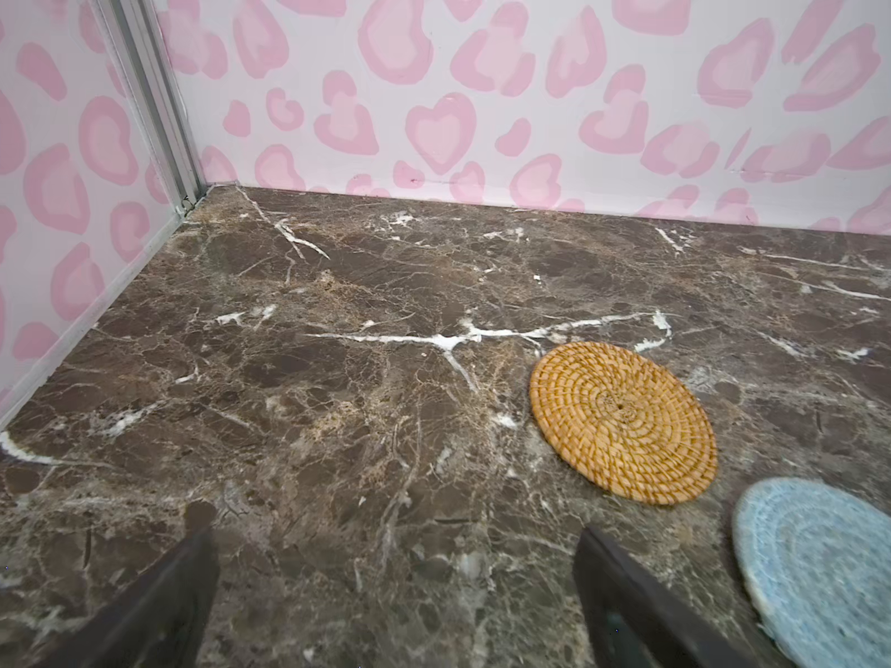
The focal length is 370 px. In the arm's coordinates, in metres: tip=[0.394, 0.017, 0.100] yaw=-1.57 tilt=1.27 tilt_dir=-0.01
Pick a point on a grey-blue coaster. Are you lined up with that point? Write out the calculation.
Grey-blue coaster: pixel (835, 613)
Going straight down, the gripper lands at: (381, 630)
Gap right in the image ≈ 0.199 m
Gap up in the image ≈ 0.004 m
Image right, in the arm's axes = (cos(yaw), sin(yaw)) = (cos(-1.57), sin(-1.57)) = (0.001, -1.000)
Image up, in the arm's axes = (-sin(yaw), cos(yaw)) = (1.000, 0.001)
Move = gap right × image right + gap up × image up = 0.199 × (0.001, -1.000) + 0.004 × (1.000, 0.001) = (0.004, -0.199) m
New position = tip + move = (0.394, 0.017) + (0.004, -0.199) = (0.398, -0.182) m
Length of the move = √(0.004² + (-0.199)²) = 0.199 m
Lined up (within 0.02 m)? 0.199 ≥ 0.02, so no
